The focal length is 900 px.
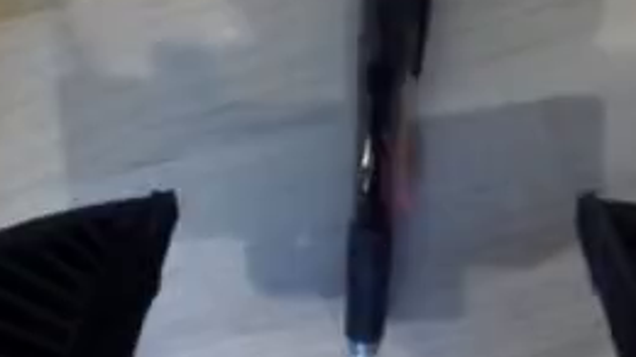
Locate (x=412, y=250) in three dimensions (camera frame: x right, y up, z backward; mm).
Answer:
(25, -19, -240)

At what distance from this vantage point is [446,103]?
0.224 metres

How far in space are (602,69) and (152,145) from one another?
115 millimetres

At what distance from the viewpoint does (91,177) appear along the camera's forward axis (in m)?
0.236

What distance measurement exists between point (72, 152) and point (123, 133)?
1.5 cm

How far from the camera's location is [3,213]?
0.242 m

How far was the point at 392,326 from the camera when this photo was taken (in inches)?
9.83

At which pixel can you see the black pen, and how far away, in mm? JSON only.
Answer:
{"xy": [387, 111], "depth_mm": 218}

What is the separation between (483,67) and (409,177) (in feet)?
0.113

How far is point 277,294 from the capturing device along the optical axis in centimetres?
24.8

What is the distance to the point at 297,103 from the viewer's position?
0.226 metres

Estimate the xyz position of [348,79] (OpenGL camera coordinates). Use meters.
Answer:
(0.008, 0.025, -0.223)

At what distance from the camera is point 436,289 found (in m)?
0.245

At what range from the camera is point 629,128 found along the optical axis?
8.81 inches
